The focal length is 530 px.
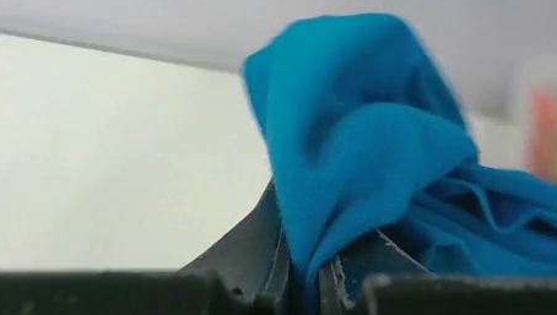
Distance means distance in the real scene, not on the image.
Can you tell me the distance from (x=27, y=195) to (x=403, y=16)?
43.8cm

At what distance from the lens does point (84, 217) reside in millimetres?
570

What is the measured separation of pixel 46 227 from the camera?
569mm

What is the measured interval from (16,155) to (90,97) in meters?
0.102

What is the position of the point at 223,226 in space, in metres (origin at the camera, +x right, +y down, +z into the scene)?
(-0.054, 0.069, 0.551)

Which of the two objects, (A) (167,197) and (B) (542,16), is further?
(A) (167,197)

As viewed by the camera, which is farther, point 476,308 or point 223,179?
point 223,179

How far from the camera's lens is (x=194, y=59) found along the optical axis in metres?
0.653

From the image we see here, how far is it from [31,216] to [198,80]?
234mm

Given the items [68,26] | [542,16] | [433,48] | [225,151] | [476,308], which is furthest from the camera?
[68,26]

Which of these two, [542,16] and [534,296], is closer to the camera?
[534,296]

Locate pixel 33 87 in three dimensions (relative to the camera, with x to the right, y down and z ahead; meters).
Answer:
(-0.298, -0.087, 0.661)

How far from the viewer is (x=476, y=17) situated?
488 millimetres

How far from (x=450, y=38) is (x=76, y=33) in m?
0.458

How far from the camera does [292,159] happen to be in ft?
0.368

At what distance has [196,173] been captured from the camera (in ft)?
1.913

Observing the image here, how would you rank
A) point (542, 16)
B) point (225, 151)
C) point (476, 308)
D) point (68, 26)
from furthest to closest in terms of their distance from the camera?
point (68, 26)
point (225, 151)
point (542, 16)
point (476, 308)

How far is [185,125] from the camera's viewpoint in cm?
61.5

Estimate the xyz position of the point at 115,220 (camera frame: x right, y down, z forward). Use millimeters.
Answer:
(-167, 63, 566)

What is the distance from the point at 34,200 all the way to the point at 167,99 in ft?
0.583

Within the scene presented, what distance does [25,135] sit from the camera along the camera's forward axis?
0.627 meters

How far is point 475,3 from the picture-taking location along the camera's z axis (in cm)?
47.3
